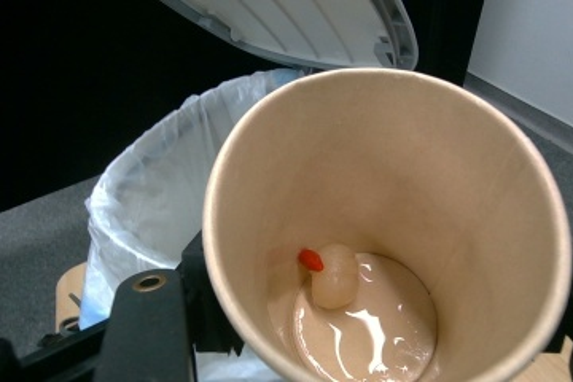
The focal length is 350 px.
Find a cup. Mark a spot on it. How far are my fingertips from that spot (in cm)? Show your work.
Where the fingertips would meet: pixel (363, 217), depth ≈ 11.2 cm
Cup: pixel (373, 163), depth ≈ 12.5 cm
Ahead = object depth − fingertip depth = 12.5 − 11.2 = 1.3 cm
Right of the fingertips ≈ 0.4 cm
Down from the fingertips ≈ -1.9 cm
Straight-line distance = √(ahead² + right² + down²) = √(1.3² + 0.4² + (-1.9)²) = 2.3 cm
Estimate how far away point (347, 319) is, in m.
0.14
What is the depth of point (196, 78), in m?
1.31
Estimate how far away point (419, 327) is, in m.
0.14
